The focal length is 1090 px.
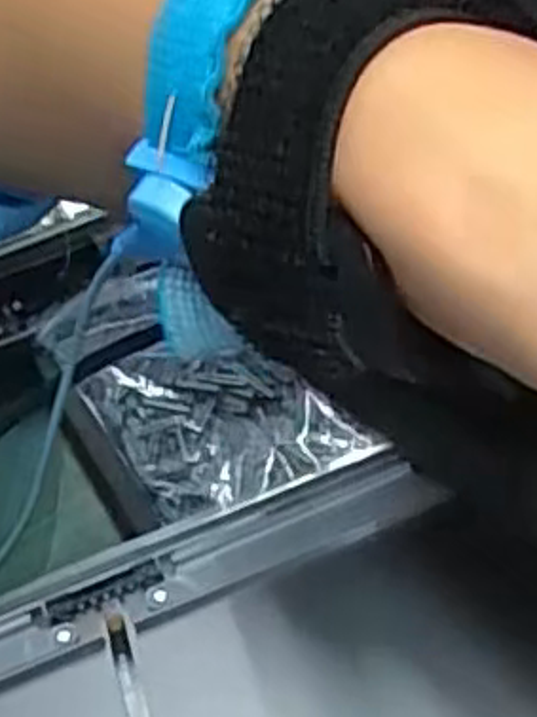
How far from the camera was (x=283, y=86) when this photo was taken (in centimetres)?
14.0

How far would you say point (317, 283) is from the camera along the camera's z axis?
0.144 metres

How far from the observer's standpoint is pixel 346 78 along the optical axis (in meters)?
0.132

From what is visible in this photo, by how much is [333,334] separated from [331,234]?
1.5cm

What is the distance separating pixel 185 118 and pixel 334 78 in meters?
0.031

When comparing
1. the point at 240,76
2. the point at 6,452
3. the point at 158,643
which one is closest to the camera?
the point at 240,76

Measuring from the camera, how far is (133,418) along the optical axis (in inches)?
17.51

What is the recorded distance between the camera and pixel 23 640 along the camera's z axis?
20.1cm

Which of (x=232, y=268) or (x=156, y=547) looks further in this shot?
(x=156, y=547)

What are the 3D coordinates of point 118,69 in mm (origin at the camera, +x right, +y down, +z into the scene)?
(-28, -54, 206)

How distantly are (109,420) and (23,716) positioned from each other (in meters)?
0.260

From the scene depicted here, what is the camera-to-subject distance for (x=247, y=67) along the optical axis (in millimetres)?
143

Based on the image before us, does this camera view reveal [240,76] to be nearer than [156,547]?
Yes

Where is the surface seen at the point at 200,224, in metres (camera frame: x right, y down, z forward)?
(-0.010, -0.019, 0.155)

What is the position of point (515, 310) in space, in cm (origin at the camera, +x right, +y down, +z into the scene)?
(2.7, -0.5, 11.8)

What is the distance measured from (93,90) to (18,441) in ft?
0.901

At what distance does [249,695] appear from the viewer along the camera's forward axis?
191 millimetres

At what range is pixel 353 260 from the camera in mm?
140

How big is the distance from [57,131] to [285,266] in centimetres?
9.8

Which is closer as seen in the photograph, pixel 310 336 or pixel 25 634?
pixel 310 336

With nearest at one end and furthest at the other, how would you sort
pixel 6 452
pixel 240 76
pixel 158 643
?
pixel 240 76, pixel 158 643, pixel 6 452

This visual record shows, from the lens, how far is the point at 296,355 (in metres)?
0.156

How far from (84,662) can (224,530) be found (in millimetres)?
36
